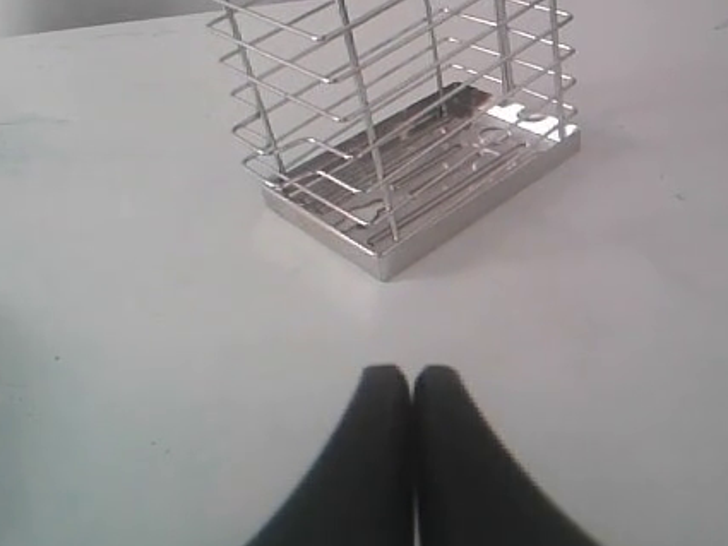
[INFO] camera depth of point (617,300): 36.6 centimeters
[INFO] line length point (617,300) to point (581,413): 6.6 centimeters
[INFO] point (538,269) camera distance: 38.9 centimeters
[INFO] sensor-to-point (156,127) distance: 55.3 centimeters
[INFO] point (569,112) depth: 49.0 centimeters
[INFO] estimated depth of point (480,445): 9.4 centimeters
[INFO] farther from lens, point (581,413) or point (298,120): point (298,120)
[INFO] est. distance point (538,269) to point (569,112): 14.3 centimeters
